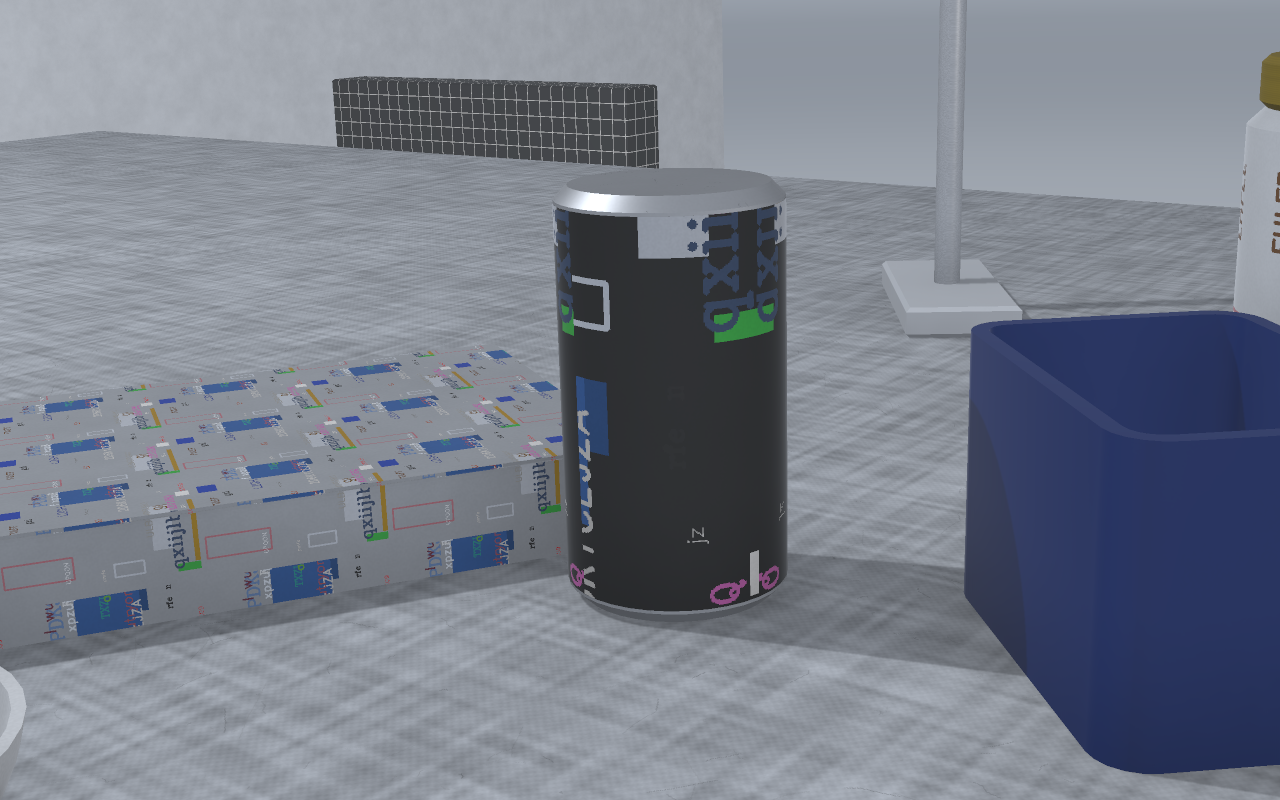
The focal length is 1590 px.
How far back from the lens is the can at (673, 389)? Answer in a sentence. Relative to the camera, the can at (673, 389) sits at a depth of 43.2 cm.
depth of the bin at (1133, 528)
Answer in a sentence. The bin at (1133, 528) has a depth from the camera of 35.0 cm.
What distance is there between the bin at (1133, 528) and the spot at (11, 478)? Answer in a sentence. Measured in 3D, the distance from the bin at (1133, 528) to the spot at (11, 478) is 33.6 cm.
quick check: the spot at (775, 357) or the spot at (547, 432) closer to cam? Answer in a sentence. Of the spot at (775, 357) and the spot at (547, 432), the lower depth value goes to the spot at (775, 357).
